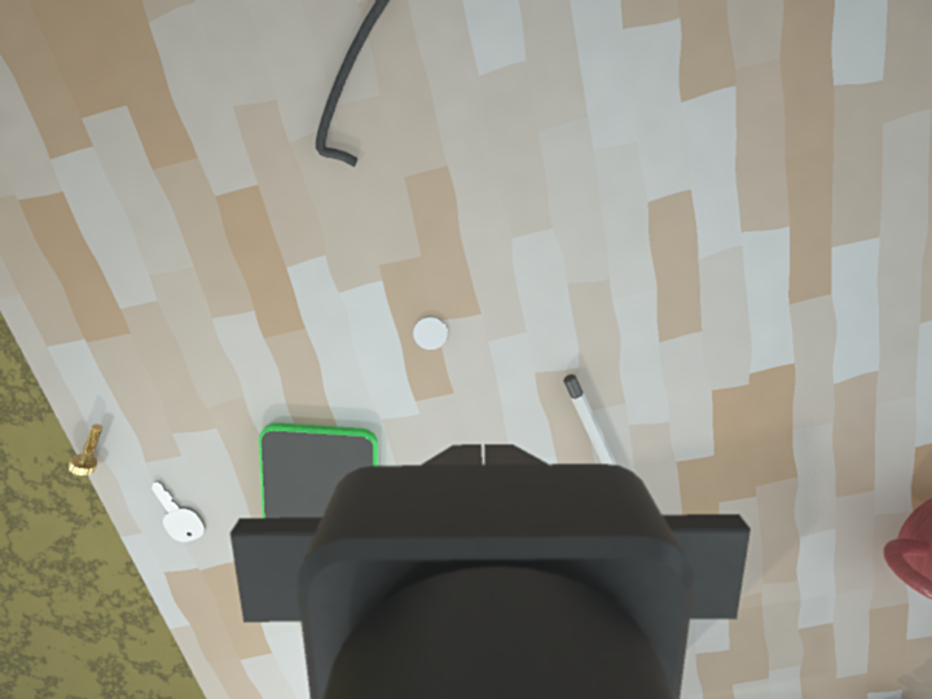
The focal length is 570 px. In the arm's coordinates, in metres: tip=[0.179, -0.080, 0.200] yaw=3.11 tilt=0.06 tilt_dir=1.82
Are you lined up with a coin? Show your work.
Coin: pixel (430, 333)
Where the gripper would land: (470, 297)
Offset right in the image ≈ -0.023 m
Offset up in the image ≈ -0.021 m
Image right, in the arm's axes = (cos(yaw), sin(yaw)) = (cos(3.11), sin(3.11)) = (-1.000, 0.032)
Image up, in the arm's axes = (-sin(yaw), cos(yaw)) = (-0.032, -1.000)
Move = offset right × image right + offset up × image up = -0.023 × (-1.000, 0.032) + (-0.021) × (-0.032, -1.000) = (0.024, 0.020) m
Goal = tip + move = (0.179, -0.080) + (0.024, 0.020) = (0.203, -0.060) m
Length of the move = √(0.024² + 0.020²) = 0.031 m
Lined up (within 0.02 m)? 0.031 ≥ 0.02, so no
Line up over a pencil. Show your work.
Pencil: pixel (588, 420)
Where the gripper would land: (470, 297)
Offset right in the image ≈ 0.069 m
Offset up in the image ≈ -0.075 m
Image right, in the arm's axes = (cos(yaw), sin(yaw)) = (cos(3.11), sin(3.11)) = (-1.000, 0.032)
Image up, in the arm's axes = (-sin(yaw), cos(yaw)) = (-0.032, -1.000)
Move = offset right × image right + offset up × image up = 0.069 × (-1.000, 0.032) + (-0.075) × (-0.032, -1.000) = (-0.067, 0.077) m
Goal = tip + move = (0.179, -0.080) + (-0.067, 0.077) = (0.112, -0.003) m
Length of the move = √((-0.067)² + 0.077²) = 0.102 m
Lined up before moving (within 0.02 m)? 0.102 ≥ 0.02, so no
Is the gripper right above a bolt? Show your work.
Bolt: pixel (87, 454)
Where the gripper would land: (470, 297)
Offset right in the image ≈ -0.231 m
Offset up in the image ≈ -0.091 m
Image right, in the arm's axes = (cos(yaw), sin(yaw)) = (cos(3.11), sin(3.11)) = (-1.000, 0.032)
Image up, in the arm's axes = (-sin(yaw), cos(yaw)) = (-0.032, -1.000)
Move = offset right × image right + offset up × image up = -0.231 × (-1.000, 0.032) + (-0.091) × (-0.032, -1.000) = (0.234, 0.084) m
Goal = tip + move = (0.179, -0.080) + (0.234, 0.084) = (0.413, 0.004) m
Length of the move = √(0.234² + 0.084²) = 0.249 m
Lined up (within 0.02 m)? 0.249 ≥ 0.02, so no
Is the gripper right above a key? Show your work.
Key: pixel (179, 517)
Where the gripper would land: (470, 297)
Offset right in the image ≈ -0.189 m
Offset up in the image ≈ -0.142 m
Image right, in the arm's axes = (cos(yaw), sin(yaw)) = (cos(3.11), sin(3.11)) = (-1.000, 0.032)
Image up, in the arm's axes = (-sin(yaw), cos(yaw)) = (-0.032, -1.000)
Move = offset right × image right + offset up × image up = -0.189 × (-1.000, 0.032) + (-0.142) × (-0.032, -1.000) = (0.194, 0.136) m
Goal = tip + move = (0.179, -0.080) + (0.194, 0.136) = (0.373, 0.056) m
Length of the move = √(0.194² + 0.136²) = 0.237 m
Lined up (within 0.02 m)? 0.237 ≥ 0.02, so no
